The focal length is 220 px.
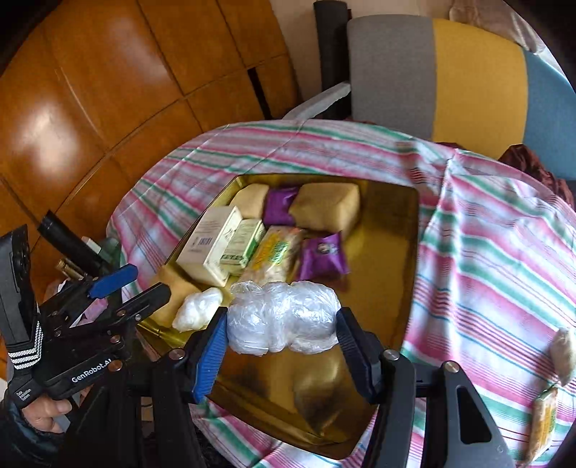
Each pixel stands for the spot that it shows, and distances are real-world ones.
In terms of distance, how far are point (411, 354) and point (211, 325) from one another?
0.604ft

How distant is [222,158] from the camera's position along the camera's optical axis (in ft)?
1.690

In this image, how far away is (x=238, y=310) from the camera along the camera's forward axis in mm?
109

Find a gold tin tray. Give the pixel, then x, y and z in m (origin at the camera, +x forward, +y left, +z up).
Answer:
(389,234), at (0.252, -0.131, 0.021)

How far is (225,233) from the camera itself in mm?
266

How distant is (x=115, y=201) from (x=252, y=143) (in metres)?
0.592

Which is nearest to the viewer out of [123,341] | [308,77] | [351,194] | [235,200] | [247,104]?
[123,341]

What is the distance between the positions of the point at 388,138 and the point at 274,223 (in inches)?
11.79

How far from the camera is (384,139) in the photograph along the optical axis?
36.7 cm

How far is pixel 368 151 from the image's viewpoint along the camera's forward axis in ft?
1.186

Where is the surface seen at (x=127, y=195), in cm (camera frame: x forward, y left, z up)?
(61.4, 54.2, 19.4)

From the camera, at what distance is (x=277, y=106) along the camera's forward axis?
3.460ft

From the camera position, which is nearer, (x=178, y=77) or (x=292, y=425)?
(x=292, y=425)

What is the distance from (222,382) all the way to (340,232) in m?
0.213

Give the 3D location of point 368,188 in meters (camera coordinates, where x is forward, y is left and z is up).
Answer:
(0.252, -0.105, 0.077)

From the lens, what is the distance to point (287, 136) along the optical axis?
0.475 meters

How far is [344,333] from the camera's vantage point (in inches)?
3.78

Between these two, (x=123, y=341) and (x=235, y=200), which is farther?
(x=235, y=200)
